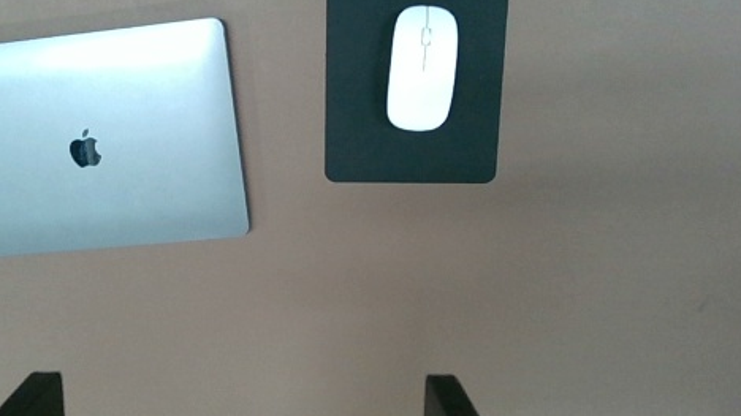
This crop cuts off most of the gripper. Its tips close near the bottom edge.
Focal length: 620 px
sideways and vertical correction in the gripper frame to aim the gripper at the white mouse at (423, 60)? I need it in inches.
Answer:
5.4 inches right, 5.1 inches up
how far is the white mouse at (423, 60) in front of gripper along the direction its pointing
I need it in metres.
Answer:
0.397 metres
